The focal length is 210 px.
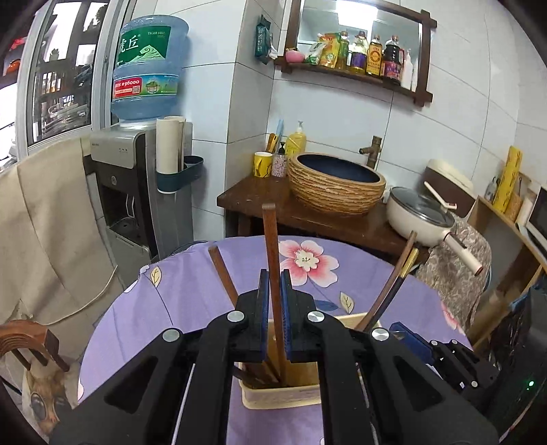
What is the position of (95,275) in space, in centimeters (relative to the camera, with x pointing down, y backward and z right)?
(25.4, -70.7, -84.0)

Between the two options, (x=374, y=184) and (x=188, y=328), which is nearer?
(x=188, y=328)

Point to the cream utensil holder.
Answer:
[283,398]

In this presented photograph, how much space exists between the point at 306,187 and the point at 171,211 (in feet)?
1.677

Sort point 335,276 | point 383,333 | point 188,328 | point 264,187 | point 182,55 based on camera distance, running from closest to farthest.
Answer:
point 383,333, point 188,328, point 335,276, point 182,55, point 264,187

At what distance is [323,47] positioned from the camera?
685 millimetres

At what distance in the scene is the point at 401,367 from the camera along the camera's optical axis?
0.154ft

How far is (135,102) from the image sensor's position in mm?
484

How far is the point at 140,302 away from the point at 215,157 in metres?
0.582

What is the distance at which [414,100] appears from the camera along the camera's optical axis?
0.706m

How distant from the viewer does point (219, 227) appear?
2.930 feet

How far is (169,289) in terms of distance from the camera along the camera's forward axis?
0.358 metres

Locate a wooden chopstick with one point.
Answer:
(269, 246)

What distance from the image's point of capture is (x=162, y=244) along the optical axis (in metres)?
0.749

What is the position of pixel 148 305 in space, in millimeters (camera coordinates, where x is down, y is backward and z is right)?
(154, -315, -229)

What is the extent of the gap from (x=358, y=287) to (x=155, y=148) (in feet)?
2.249

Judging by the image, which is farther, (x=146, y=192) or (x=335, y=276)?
(x=146, y=192)

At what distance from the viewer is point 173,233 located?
799mm

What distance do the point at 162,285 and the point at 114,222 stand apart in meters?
0.620
